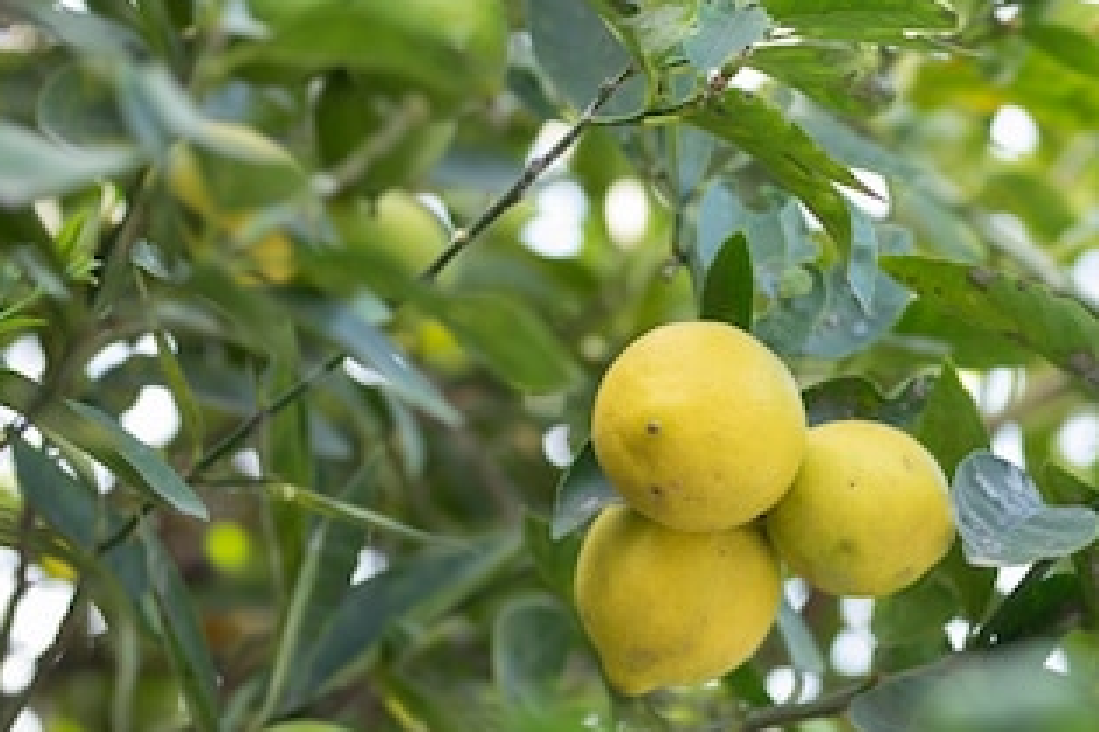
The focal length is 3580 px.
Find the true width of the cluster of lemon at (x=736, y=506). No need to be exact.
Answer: Around 10cm
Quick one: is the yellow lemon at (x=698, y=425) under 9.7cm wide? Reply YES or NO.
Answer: YES
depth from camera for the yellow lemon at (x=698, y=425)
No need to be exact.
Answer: Around 100cm
